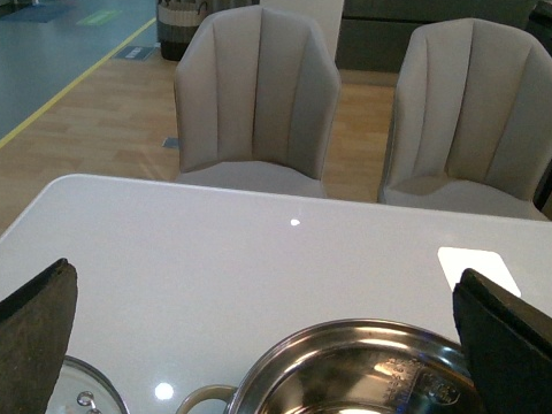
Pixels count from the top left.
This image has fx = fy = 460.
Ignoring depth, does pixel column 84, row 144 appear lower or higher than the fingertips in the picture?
higher
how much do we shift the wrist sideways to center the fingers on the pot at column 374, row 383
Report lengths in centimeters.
right 12 cm
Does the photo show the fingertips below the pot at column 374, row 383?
no
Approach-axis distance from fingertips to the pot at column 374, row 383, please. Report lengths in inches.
roughly 6 in
